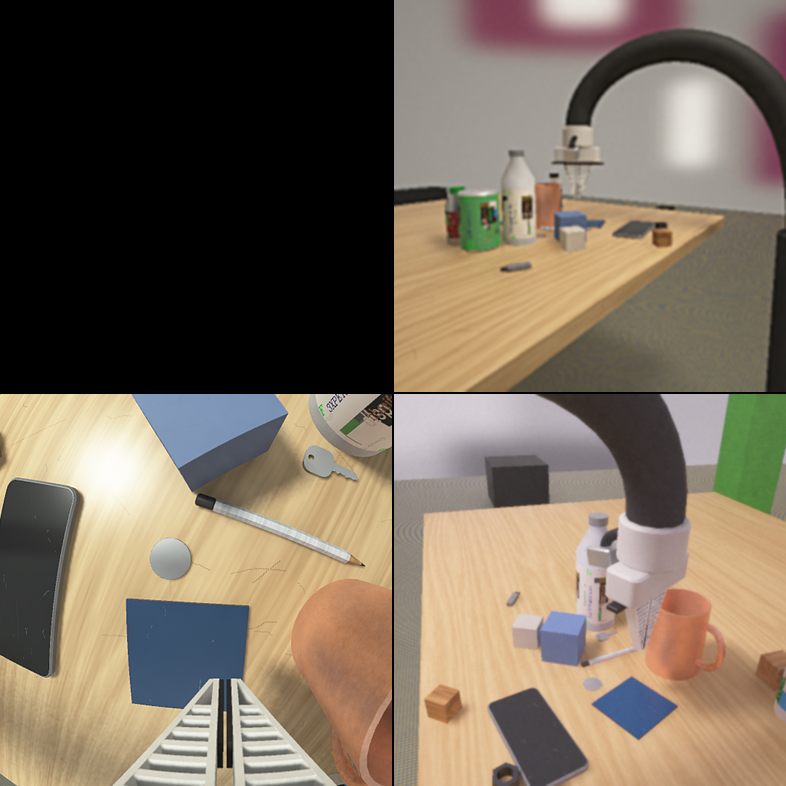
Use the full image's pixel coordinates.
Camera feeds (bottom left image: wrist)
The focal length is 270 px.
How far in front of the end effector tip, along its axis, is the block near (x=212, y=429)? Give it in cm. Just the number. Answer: 1.9
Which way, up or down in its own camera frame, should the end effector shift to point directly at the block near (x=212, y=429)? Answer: up
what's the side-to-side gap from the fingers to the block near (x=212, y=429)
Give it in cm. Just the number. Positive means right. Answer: -0.5
